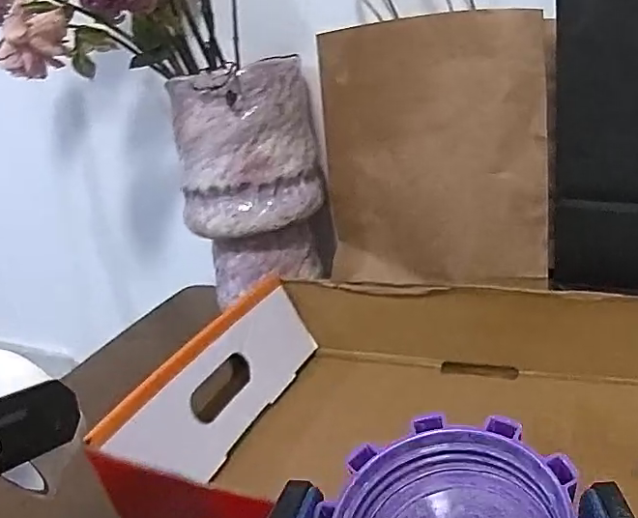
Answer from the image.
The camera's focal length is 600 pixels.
Tell me the distance from the viewpoint to the surface at (129, 452).
I'd estimate 30.9 cm.
Range to the surface at (559, 35)?
Close to 35.2 cm.
between the surface at (502, 100) and the surface at (317, 483) which is further from camera
It would be the surface at (502, 100).
What's the length of the vector from the surface at (391, 388) to the surface at (317, 483)?
About 11.0 cm, straight-line.
